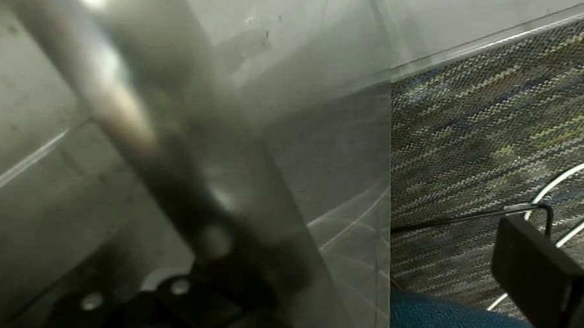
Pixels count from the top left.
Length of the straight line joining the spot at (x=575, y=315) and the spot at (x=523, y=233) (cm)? About 5.1 cm, straight-line.
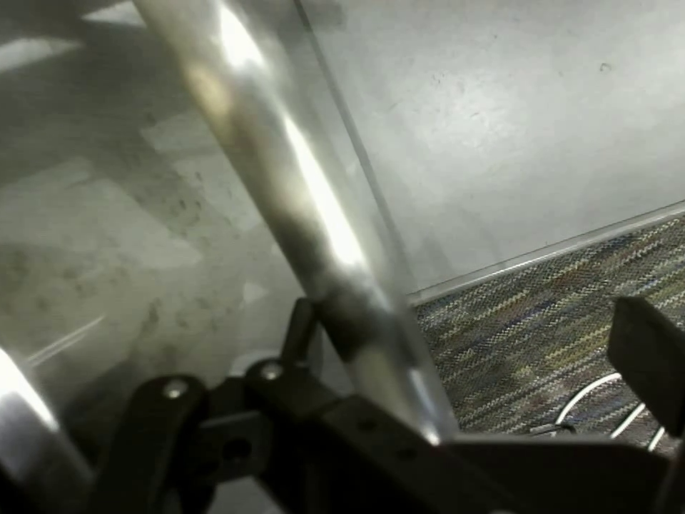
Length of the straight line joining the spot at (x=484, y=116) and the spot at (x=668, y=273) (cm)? About 46.7 cm, straight-line.
